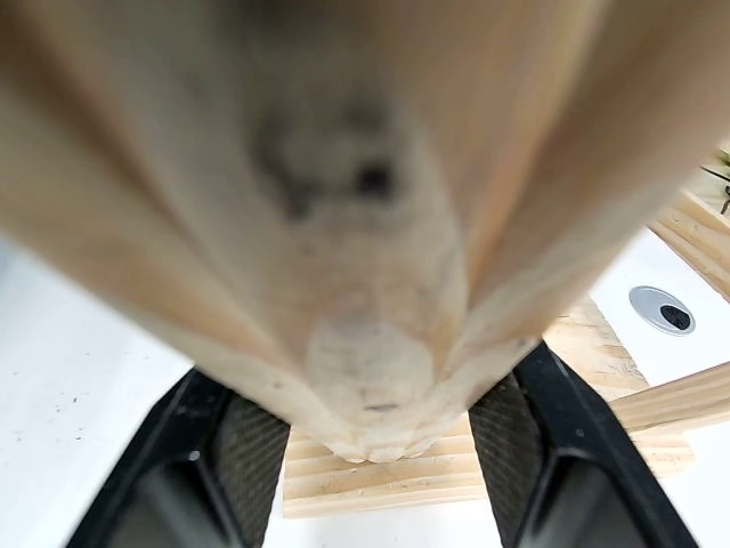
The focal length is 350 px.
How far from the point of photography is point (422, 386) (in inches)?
2.43

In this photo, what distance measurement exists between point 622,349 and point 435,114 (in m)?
0.279

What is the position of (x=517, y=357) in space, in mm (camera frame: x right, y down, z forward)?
(27, 13, 63)

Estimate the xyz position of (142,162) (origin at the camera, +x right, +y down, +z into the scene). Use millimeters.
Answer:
(-26, -14, 39)

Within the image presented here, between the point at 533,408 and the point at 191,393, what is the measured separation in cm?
5.9

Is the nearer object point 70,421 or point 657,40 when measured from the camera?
point 657,40

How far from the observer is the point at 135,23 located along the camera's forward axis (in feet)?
0.108

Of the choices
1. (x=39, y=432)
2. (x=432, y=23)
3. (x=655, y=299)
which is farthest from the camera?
(x=655, y=299)

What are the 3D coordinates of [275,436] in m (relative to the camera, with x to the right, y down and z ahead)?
(-0.020, 0.032, 0.074)

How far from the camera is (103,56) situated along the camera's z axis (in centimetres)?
3.4

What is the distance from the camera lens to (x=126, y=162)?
0.129 feet

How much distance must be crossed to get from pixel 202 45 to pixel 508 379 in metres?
0.065

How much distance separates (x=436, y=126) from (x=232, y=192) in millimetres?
24

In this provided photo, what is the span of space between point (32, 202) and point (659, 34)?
0.070m

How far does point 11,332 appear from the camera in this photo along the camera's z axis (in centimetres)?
21.9

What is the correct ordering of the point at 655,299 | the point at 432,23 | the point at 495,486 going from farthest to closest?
the point at 655,299, the point at 495,486, the point at 432,23

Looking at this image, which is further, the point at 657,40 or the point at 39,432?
the point at 39,432

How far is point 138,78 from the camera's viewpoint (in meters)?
0.035

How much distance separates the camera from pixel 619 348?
24.7cm

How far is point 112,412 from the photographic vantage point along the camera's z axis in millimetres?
194

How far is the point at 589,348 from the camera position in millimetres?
236

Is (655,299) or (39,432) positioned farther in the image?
(655,299)
